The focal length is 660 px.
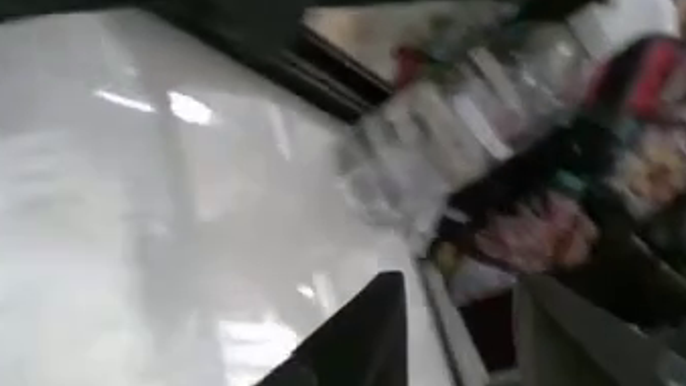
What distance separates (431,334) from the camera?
503 millimetres

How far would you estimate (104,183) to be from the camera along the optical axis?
31.1 cm

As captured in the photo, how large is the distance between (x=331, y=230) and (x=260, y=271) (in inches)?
3.85

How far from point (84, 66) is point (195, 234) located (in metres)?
0.100

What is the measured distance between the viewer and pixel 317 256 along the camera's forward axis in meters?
0.432

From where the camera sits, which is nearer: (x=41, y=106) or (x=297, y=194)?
(x=41, y=106)

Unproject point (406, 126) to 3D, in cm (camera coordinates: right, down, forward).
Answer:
(4.8, -4.8, 47.6)

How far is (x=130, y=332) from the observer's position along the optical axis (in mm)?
283

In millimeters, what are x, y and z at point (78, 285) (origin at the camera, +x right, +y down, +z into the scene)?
(-105, 37, 273)

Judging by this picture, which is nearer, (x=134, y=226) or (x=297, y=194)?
(x=134, y=226)

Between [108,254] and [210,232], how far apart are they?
0.069 metres

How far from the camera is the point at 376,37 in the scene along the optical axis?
514 millimetres

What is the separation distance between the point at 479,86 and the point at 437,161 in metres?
0.062

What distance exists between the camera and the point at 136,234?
0.312 m

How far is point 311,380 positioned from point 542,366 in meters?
0.031

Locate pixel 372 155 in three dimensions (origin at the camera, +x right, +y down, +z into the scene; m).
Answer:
(0.023, -0.028, 0.495)

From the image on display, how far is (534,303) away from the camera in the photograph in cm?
9.0

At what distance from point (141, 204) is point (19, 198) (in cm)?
6.2

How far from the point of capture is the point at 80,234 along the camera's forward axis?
286mm

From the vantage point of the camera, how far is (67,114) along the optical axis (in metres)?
0.313

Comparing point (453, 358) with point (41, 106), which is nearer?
point (41, 106)
